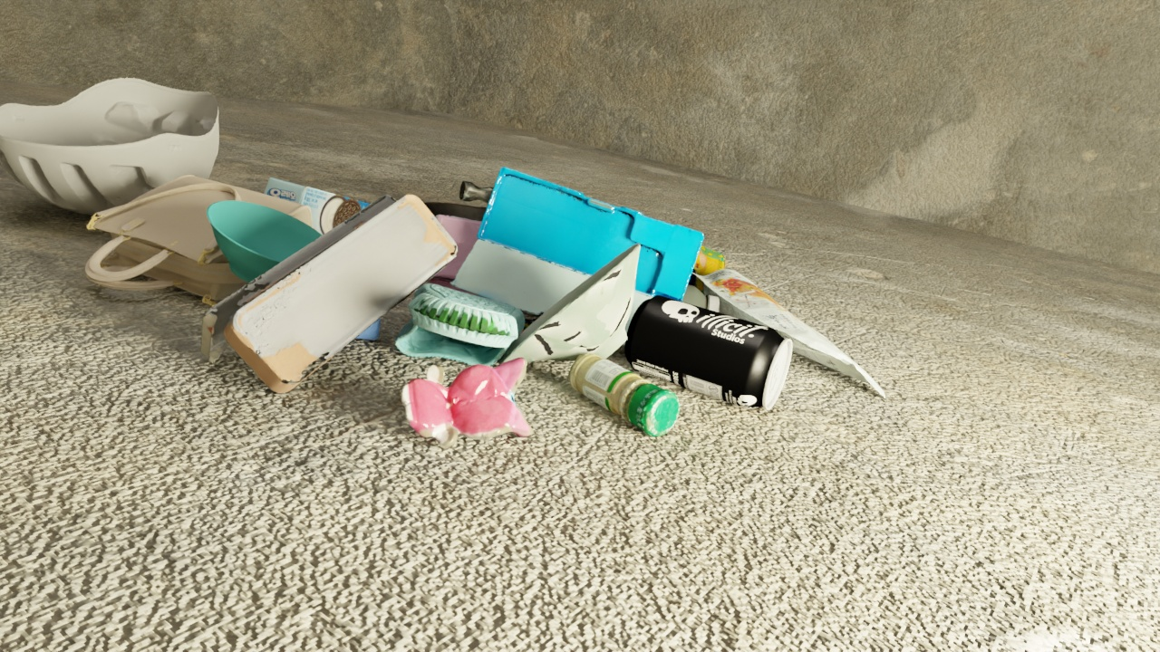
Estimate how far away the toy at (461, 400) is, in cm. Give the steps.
Edge pixels: (401, 393), (520, 382)
Physical span ≈ 9.1 cm
Span in pixels = √((520 − 401)² + (393 − 382)²) = 120 px
Focal length ≈ 830 px
Depth = focal length × physical span ÷ span in pixels = 830 × 9.1 ÷ 120 = 62.9 cm
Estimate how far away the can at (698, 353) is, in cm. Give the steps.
Edge pixels: (628, 329), (786, 376)
Physical span ≈ 16.0 cm
Span in pixels = √((786 − 628)² + (376 − 329)²) = 165 px
Depth = focal length × physical span ÷ span in pixels = 830 × 16.0 ÷ 165 = 80.5 cm
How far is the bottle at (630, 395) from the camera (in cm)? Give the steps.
Edge pixels: (571, 367), (675, 421)
Physical span ≈ 10.2 cm
Span in pixels = √((675 − 571)² + (421 − 367)²) = 117 px
Depth = focal length × physical span ÷ span in pixels = 830 × 10.2 ÷ 117 = 72.4 cm
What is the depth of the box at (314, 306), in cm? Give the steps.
Edge pixels: (209, 361), (417, 196)
Physical span ≈ 22.9 cm
Span in pixels = √((417 − 209)² + (361 − 196)²) = 265 px
Depth = focal length × physical span ÷ span in pixels = 830 × 22.9 ÷ 265 = 71.7 cm
